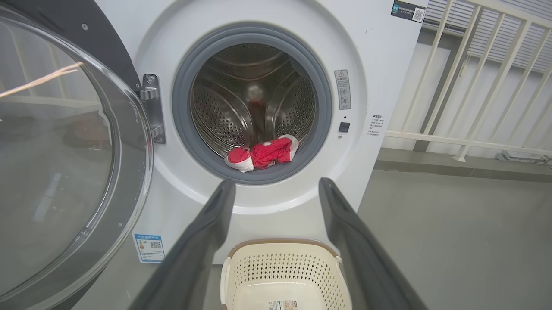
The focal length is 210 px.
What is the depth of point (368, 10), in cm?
35.7
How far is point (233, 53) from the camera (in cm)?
67.8
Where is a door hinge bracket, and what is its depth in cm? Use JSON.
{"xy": [150, 95], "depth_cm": 38.2}
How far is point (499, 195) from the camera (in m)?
1.277
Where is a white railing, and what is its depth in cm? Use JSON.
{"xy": [509, 145], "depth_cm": 155.7}
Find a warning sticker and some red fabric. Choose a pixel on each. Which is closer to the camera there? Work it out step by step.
Warning sticker: pixel (342, 75), depth ≈ 41.9 cm
Red fabric: pixel (273, 152), depth ≈ 54.2 cm
Depths: 41.9 < 54.2
Answer: warning sticker
